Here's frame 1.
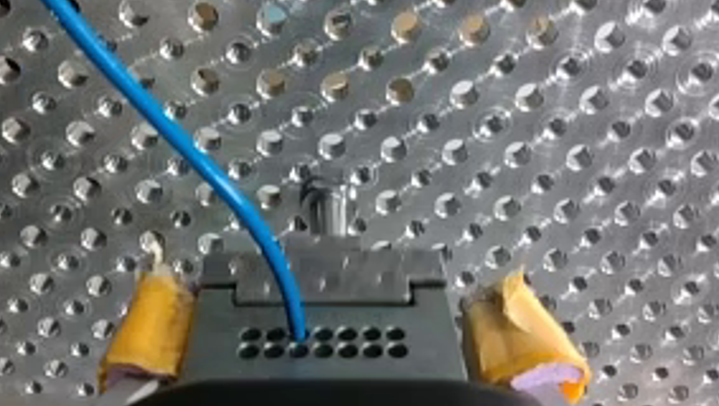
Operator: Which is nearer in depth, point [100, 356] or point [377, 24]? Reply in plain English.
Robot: It looks like point [377, 24] is nearer.
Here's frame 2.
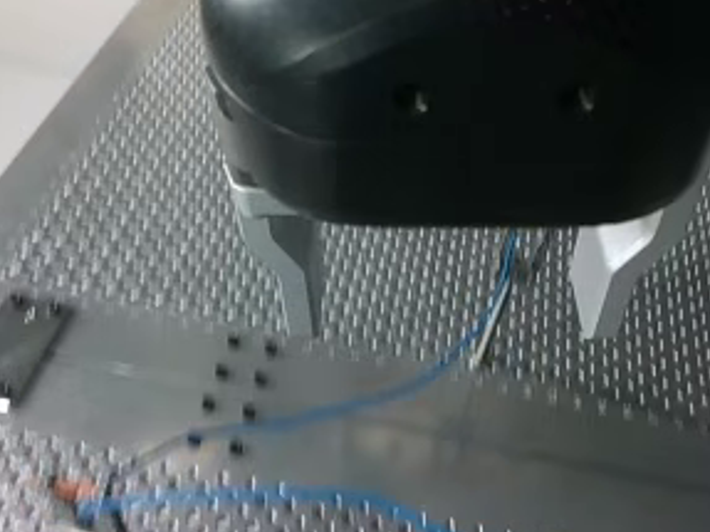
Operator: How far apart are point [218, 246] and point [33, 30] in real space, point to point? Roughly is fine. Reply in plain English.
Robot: About 146 cm, straight-line.
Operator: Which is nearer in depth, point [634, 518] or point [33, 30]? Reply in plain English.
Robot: Point [634, 518], I think.
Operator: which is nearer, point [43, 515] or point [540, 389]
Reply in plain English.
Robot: Point [43, 515], by the look of it.
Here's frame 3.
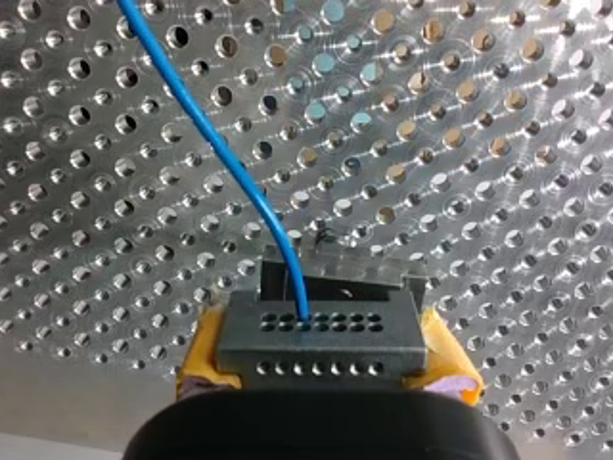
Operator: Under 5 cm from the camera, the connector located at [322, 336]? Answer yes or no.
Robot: no
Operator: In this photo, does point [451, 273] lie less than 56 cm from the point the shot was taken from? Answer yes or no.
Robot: yes
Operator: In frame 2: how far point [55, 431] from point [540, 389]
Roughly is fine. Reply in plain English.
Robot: Approximately 36 cm.
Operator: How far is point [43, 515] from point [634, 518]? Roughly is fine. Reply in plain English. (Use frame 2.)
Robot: They're about 40 cm apart.
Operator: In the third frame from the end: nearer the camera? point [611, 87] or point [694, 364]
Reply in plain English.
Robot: Point [611, 87] is in front.
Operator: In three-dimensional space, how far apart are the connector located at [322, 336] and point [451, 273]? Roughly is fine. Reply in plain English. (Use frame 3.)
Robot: Roughly 18 cm in a straight line.
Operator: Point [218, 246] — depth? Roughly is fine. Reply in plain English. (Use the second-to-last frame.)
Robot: That's 67 cm.
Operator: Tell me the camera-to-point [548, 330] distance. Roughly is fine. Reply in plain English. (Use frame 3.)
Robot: The depth is 29 cm.
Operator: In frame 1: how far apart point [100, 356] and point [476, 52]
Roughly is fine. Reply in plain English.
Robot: My estimate is 18 cm.
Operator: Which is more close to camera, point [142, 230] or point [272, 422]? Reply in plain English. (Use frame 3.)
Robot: Point [272, 422].
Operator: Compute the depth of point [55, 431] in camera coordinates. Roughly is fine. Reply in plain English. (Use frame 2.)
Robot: Close to 54 cm.
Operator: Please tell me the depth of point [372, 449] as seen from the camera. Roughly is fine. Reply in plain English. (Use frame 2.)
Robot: Point [372, 449] sits about 54 cm away.
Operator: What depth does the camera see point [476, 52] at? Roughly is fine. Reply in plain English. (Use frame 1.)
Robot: Depth: 23 cm.
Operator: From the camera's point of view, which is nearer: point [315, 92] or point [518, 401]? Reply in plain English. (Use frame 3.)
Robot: Pretty sure it's point [315, 92].
